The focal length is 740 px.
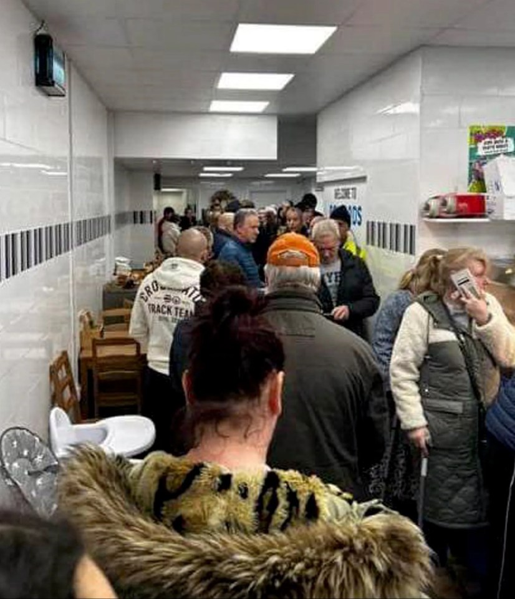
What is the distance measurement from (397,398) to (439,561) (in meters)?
0.91

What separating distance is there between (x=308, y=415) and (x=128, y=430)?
1832mm

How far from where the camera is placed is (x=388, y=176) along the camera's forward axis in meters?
5.64

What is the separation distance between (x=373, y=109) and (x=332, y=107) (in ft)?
5.83

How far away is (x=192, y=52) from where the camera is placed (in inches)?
198

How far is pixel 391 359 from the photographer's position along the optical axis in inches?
136

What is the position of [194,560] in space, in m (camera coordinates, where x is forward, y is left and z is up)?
(1.18, 0.10, -0.42)

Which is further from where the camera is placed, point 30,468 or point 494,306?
point 494,306

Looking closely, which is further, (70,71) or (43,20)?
(70,71)

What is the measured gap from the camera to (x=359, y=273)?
193 inches

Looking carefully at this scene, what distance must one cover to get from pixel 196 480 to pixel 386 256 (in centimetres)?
474

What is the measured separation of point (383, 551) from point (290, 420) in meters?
1.10

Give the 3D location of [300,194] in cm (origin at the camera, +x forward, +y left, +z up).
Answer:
(2147, -125, 303)

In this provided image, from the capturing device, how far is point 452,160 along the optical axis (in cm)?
486

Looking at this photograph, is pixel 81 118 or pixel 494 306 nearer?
pixel 494 306

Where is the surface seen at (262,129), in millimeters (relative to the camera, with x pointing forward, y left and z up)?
(8500, -61, 1943)

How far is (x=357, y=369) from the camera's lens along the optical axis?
234cm

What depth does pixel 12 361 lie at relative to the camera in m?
3.39

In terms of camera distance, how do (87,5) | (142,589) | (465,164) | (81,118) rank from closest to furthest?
(142,589) < (87,5) < (465,164) < (81,118)

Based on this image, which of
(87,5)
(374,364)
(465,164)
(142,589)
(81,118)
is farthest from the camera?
(81,118)

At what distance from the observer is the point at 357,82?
6383mm

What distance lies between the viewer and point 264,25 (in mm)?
4324

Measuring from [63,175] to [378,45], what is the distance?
2236 millimetres
